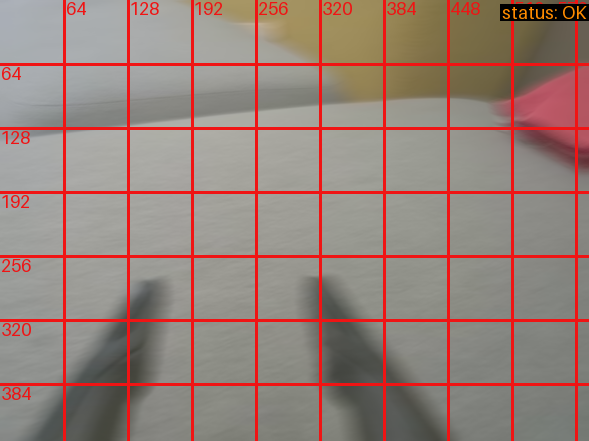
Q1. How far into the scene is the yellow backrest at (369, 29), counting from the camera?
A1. 68.9 cm

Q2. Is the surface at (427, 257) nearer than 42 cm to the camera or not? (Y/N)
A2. Y

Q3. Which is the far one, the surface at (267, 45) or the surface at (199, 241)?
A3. the surface at (267, 45)

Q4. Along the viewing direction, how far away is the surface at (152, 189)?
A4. 21.3 cm

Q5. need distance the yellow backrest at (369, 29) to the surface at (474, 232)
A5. 56.4 cm

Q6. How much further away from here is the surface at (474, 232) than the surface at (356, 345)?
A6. 15.7 cm

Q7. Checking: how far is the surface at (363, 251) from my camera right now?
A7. 19.8 cm

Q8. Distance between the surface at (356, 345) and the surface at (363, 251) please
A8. 12.2 cm

